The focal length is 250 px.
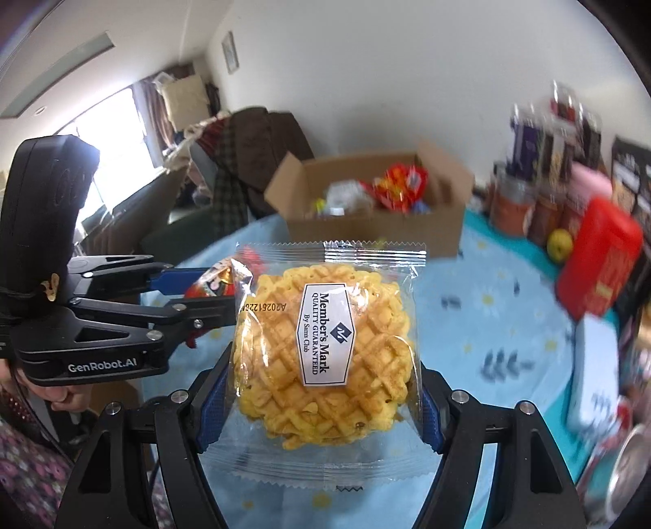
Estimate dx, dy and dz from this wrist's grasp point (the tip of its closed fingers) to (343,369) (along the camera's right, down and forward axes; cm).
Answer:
(0.7, -0.3, -4.1)

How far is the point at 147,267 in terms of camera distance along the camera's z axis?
0.144m

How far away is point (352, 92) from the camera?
724 mm

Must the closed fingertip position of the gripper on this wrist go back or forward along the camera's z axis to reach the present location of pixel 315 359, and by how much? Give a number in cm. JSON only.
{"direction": "back", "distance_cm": 3.8}

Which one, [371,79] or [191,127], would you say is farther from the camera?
[191,127]

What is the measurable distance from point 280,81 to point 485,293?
1415 mm

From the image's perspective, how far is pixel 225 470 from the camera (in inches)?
6.46

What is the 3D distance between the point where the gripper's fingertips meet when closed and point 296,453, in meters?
0.123

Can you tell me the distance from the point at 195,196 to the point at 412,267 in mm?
1704

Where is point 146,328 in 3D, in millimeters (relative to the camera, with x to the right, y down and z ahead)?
(-75, 22, 87)

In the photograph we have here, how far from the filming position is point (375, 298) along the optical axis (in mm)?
103

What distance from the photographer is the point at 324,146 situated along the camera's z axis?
1.063 m

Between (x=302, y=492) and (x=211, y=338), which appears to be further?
(x=211, y=338)

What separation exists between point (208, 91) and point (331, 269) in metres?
3.266

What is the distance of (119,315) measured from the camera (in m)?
0.087

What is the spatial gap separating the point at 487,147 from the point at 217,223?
853 mm

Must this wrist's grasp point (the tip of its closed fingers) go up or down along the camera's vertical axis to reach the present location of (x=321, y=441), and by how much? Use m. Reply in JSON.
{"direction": "down", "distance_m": 0.026}

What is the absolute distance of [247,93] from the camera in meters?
1.489

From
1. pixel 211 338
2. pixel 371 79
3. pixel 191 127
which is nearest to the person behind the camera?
pixel 211 338

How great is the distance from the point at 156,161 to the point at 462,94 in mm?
3617

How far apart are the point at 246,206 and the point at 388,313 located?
0.873 meters

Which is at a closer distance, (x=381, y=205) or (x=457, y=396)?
(x=457, y=396)

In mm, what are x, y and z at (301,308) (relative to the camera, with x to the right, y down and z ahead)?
(-8, 12, 101)

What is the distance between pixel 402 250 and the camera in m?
0.126

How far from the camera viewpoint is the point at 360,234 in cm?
30.1

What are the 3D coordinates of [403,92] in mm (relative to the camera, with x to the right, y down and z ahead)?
(242, -549, 562)

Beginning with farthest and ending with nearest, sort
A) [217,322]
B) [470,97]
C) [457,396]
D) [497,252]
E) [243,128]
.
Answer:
[243,128] → [470,97] → [497,252] → [217,322] → [457,396]
